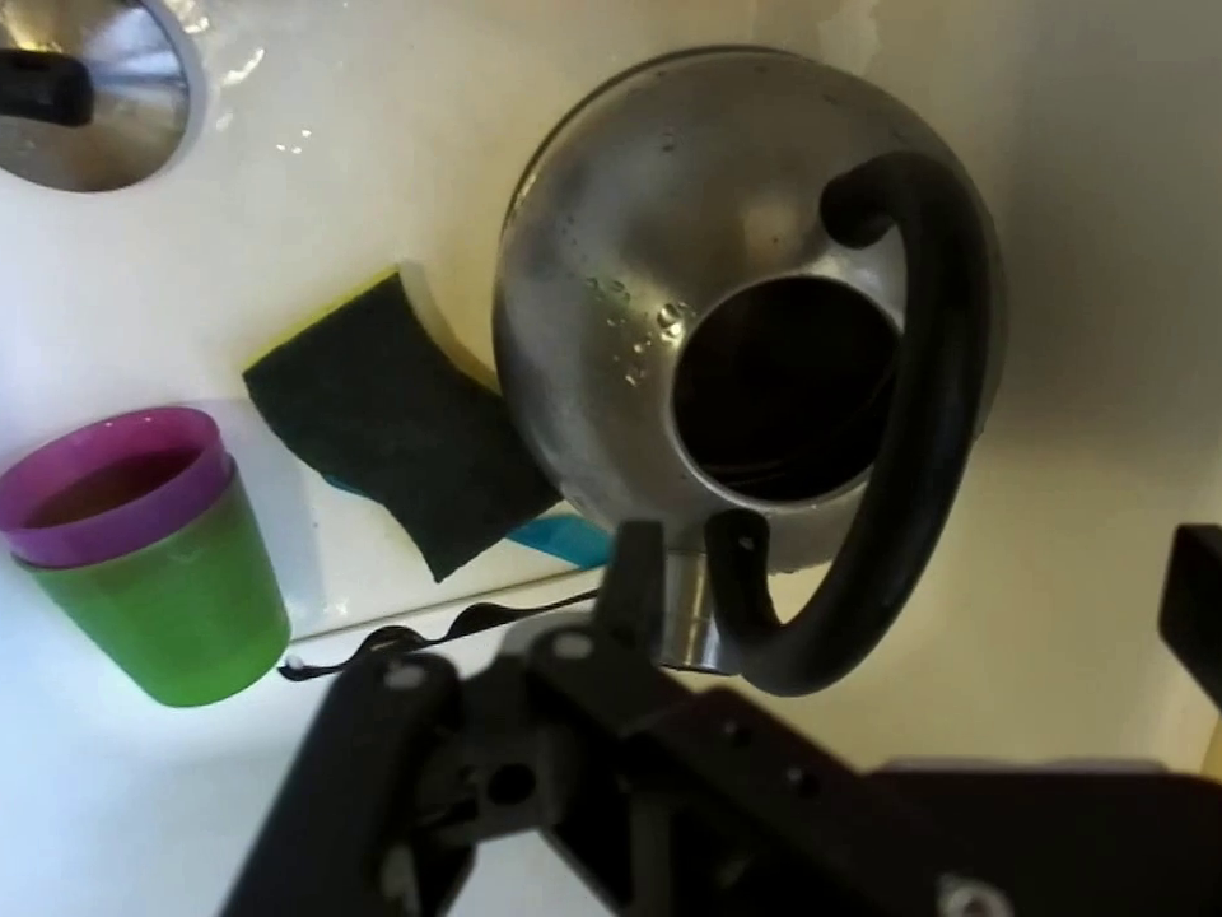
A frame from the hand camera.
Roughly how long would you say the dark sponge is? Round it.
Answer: Probably 11 centimeters.
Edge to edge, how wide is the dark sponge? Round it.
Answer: I'd say 7 centimeters.
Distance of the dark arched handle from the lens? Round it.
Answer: 18 centimeters or so.
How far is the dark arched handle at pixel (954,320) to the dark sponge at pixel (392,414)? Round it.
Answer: It's about 26 centimeters.
